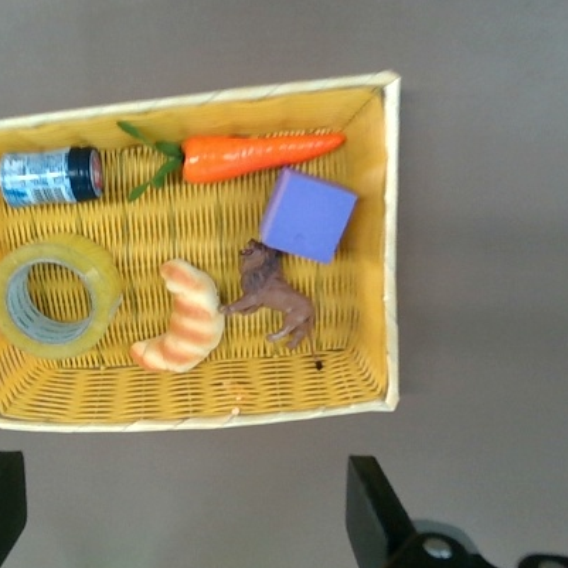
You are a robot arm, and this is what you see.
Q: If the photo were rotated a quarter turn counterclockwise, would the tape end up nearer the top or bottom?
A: bottom
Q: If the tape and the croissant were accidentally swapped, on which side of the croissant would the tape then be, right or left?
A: right
